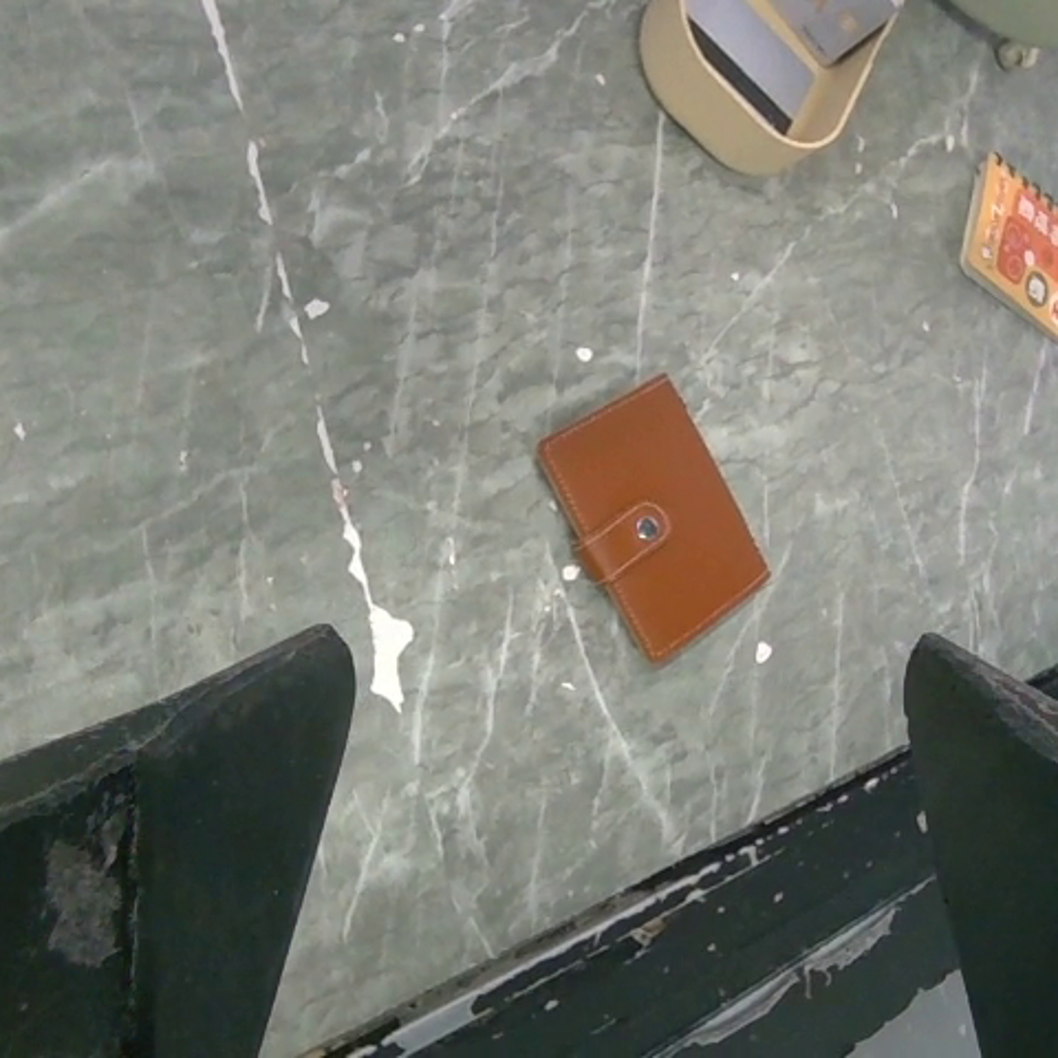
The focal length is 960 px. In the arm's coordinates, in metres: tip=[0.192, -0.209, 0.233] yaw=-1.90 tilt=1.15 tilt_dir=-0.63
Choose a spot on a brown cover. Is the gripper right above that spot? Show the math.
Brown cover: at (662, 530)
Spot straight below the gripper: (287, 671)
Offset right in the image ≈ 0.139 m
Offset up in the image ≈ 0.062 m
Image right, in the arm's axes = (cos(yaw), sin(yaw)) = (cos(-1.90), sin(-1.90)) = (-0.323, -0.946)
Image up, in the arm's axes = (-sin(yaw), cos(yaw)) = (0.946, -0.323)
Move = offset right · image right + offset up · image up = 0.139 · (-0.323, -0.946) + 0.062 · (0.946, -0.323) = (0.014, -0.152) m
Goal = tip + move = (0.192, -0.209) + (0.014, -0.152) = (0.206, -0.361) m
Distance to move = √(0.014² + (-0.152)²) = 0.153 m
Lined up (within 0.02 m)? 0.153 ≥ 0.02, so no
